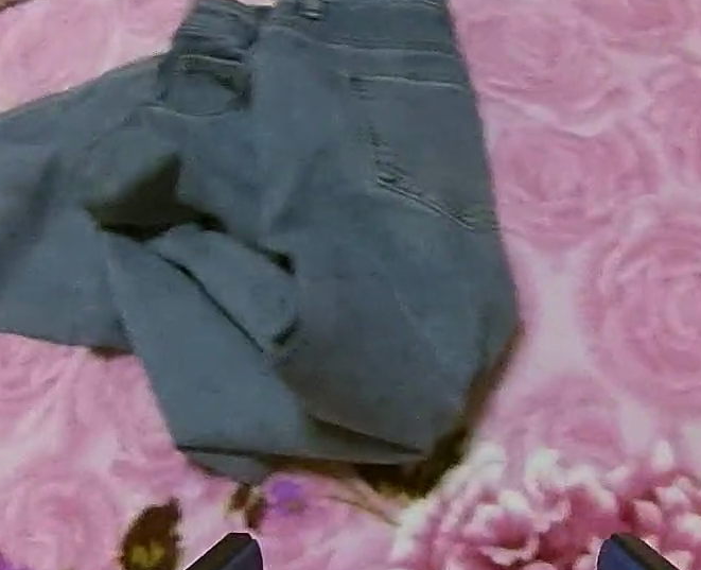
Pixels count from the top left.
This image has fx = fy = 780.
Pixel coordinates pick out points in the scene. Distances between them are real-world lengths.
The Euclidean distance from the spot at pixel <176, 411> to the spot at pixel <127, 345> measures 8.0 cm.
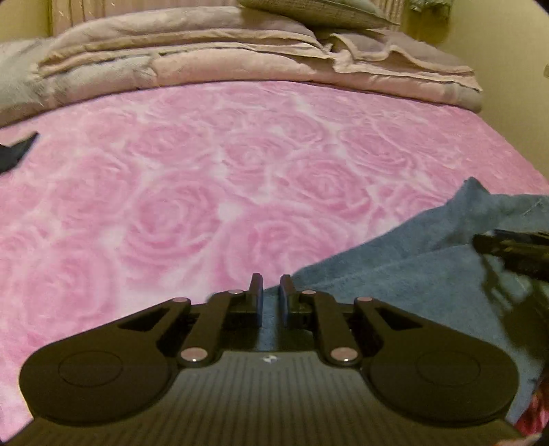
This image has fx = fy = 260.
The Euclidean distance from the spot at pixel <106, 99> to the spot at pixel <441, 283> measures 62.6 cm.
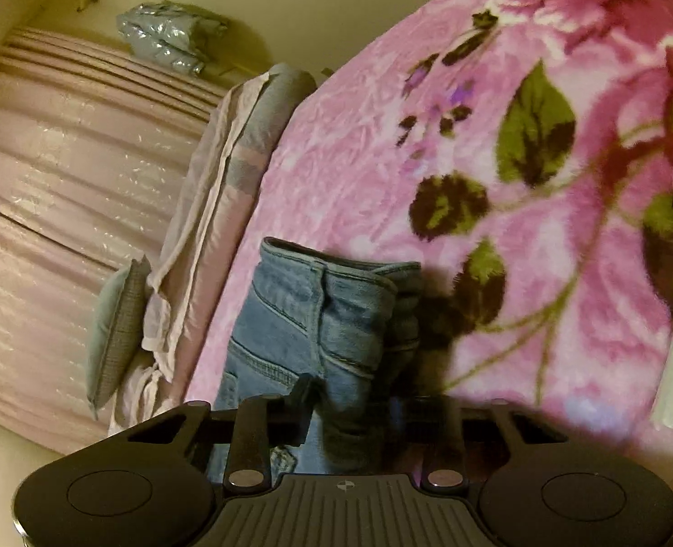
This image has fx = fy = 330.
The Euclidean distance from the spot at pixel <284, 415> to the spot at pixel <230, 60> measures 218.5 cm.
